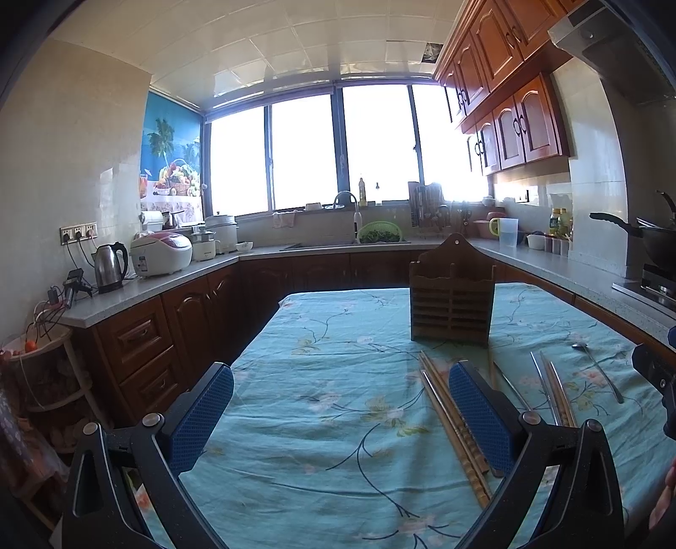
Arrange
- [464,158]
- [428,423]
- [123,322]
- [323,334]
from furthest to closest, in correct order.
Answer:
[464,158], [123,322], [323,334], [428,423]

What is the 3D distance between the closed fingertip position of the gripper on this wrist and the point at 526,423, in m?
0.093

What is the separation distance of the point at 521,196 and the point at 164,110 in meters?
2.913

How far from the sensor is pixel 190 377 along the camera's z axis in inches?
40.62

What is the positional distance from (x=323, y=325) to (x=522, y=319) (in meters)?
0.443

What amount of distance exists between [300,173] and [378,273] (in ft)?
4.071

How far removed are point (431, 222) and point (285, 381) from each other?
1696 millimetres

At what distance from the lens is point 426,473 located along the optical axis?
0.610ft

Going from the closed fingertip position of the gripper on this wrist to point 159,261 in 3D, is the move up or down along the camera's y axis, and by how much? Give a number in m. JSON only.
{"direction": "up", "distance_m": 0.169}

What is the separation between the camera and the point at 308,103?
1.926m

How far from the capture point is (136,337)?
0.733 metres

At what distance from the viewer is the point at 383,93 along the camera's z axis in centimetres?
183.5

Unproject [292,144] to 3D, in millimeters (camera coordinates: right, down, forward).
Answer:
(-451, -1295, 2046)

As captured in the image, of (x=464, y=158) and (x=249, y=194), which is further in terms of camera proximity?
(x=249, y=194)

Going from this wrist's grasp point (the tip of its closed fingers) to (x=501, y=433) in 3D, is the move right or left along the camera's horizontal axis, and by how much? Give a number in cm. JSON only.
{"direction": "right", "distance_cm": 4.9}

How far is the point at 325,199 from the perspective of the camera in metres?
2.145

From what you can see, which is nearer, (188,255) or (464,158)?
(188,255)

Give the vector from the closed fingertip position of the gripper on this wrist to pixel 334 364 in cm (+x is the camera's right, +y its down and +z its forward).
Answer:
(-1.3, 8.3, 26.4)

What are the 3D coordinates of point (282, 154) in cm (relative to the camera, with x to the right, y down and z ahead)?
(-54.4, -120.6, 207.9)

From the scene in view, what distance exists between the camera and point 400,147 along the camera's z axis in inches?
77.13

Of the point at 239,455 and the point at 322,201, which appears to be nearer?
the point at 239,455

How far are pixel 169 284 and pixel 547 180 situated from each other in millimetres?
2129

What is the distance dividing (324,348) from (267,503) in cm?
30.3

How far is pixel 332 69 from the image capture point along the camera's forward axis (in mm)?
1627

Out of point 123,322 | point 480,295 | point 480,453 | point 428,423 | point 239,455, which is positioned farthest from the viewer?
point 123,322

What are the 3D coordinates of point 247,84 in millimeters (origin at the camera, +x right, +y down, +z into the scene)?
(-851, -1822, 1666)

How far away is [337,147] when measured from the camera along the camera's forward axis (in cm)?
200.0
